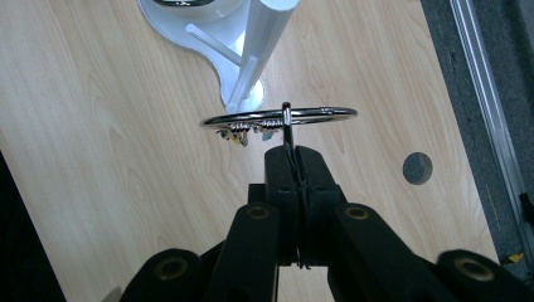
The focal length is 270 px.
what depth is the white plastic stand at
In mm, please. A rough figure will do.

around 359 mm

